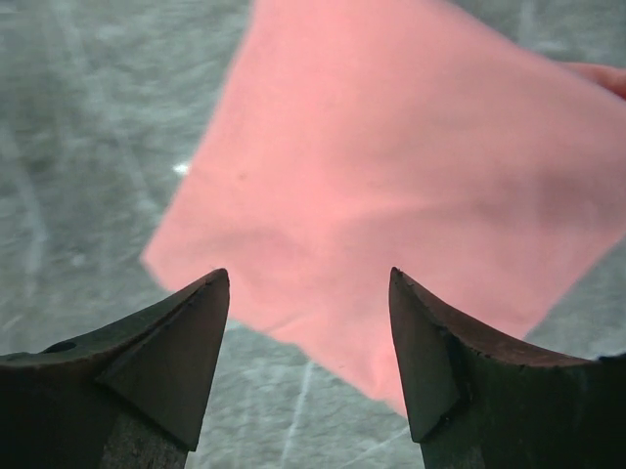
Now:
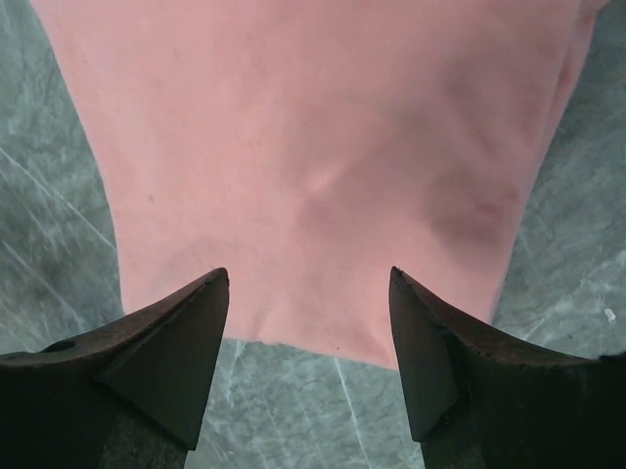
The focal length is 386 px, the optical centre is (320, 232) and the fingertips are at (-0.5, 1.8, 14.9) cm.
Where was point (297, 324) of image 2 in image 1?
[321, 335]
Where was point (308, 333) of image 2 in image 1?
[326, 345]
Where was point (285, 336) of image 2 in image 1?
[305, 341]
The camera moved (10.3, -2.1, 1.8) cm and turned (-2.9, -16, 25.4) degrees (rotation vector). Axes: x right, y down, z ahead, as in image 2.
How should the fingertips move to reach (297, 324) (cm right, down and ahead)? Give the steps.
Same point in image 1: (321, 335)
Lens distortion: small
Corrected for the turn = (321, 335) rotated by (2.9, 16, -25.4) degrees = (470, 285)
Disparity in x = 470 - 297 = 173 px
Pixels from centre = 470 - 320 = 150 px
Depth = (focal length * move right - pixels from centre * move ahead) / disparity = (386 * 10.3 - 150 * 1.8) / 173 = (3975.8 - 270) / 173 = 3705.8 / 173 = 21.4 cm
Right of the camera = (x - centre x) * depth / focal length = (297 - 320) * 21.4 / 386 = -1.3 cm
Down from the camera = (y - centre y) * depth / focal length = (324 - 232) * 21.4 / 386 = 5.1 cm
From the fingertips = (right, down, depth) - fingertips = (-1.3, 5.1, 21.4) - (-0.5, 1.8, 14.9) = (-0.8, 3.3, 6.5) cm
Would the fingertips close on that exact spot? no
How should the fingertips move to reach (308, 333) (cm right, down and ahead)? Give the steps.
Same point in image 1: (326, 345)
Lens distortion: small
Corrected for the turn = (326, 345) rotated by (2.9, 16, -25.4) degrees = (480, 292)
Disparity in x = 480 - 308 = 172 px
Pixels from centre = 480 - 320 = 160 px
Depth = (focal length * move right - pixels from centre * move ahead) / disparity = (386 * 10.3 - 160 * 1.8) / 172 = (3975.8 - 288) / 172 = 3687.8 / 172 = 21.4 cm
Right of the camera = (x - centre x) * depth / focal length = (308 - 320) * 21.4 / 386 = -0.7 cm
Down from the camera = (y - centre y) * depth / focal length = (333 - 232) * 21.4 / 386 = 5.6 cm
From the fingertips = (right, down, depth) - fingertips = (-0.7, 5.6, 21.4) - (-0.5, 1.8, 14.9) = (-0.2, 3.8, 6.5) cm
Would the fingertips close on that exact spot? no
